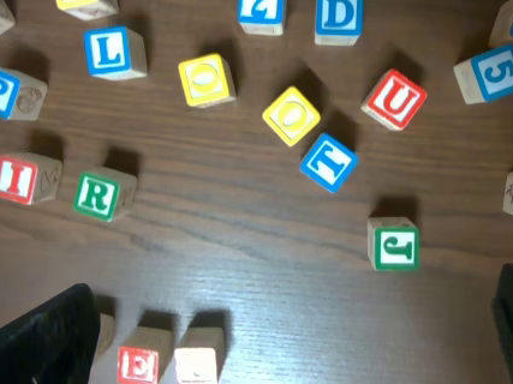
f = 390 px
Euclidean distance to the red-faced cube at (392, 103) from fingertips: 19.3 centimetres.
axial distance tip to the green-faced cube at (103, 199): 16.7 centimetres.
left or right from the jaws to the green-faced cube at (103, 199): Left.
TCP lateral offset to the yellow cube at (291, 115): Right: 0.3 centimetres.
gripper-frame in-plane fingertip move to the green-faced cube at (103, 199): Left: 12.9 centimetres, down: 6.4 centimetres.
